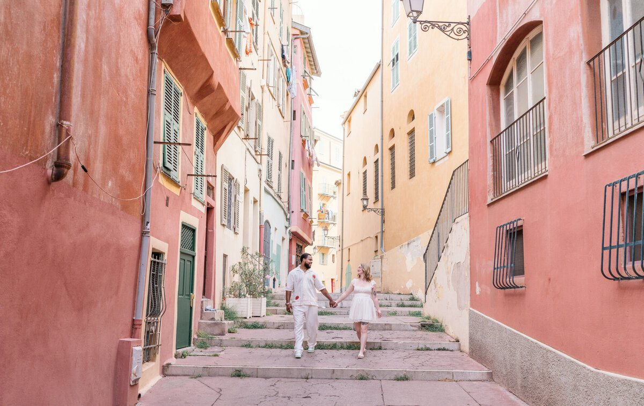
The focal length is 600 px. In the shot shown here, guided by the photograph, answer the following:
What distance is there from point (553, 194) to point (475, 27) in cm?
433

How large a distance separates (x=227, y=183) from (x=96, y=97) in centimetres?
826

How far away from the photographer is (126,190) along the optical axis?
23.6 ft

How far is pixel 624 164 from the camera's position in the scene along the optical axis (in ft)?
17.8

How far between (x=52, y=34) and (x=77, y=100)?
664 mm

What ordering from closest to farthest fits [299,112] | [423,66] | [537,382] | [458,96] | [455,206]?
[537,382] → [455,206] → [458,96] → [423,66] → [299,112]

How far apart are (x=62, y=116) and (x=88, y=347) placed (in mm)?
2382

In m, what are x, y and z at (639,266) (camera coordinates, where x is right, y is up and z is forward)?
(2.81, -0.56, 5.34)

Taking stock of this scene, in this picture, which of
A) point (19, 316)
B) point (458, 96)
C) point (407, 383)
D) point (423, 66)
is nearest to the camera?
point (19, 316)

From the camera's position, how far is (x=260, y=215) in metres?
18.8

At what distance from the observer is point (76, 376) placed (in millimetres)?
5723

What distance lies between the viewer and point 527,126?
823 centimetres

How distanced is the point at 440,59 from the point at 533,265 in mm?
11632

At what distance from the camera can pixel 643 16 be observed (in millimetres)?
5441

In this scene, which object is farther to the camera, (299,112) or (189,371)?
(299,112)

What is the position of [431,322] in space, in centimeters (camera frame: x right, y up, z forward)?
(232, -253, 1274)

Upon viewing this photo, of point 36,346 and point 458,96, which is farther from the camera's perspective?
point 458,96

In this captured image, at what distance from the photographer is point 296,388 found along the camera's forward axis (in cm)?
852

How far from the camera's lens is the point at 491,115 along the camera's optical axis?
31.3 feet

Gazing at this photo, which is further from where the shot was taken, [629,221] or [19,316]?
[629,221]

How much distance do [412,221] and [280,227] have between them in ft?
20.0

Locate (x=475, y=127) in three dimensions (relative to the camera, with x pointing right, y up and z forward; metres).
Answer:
(2.60, 1.27, 10.22)

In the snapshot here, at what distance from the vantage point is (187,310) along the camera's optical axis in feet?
34.6
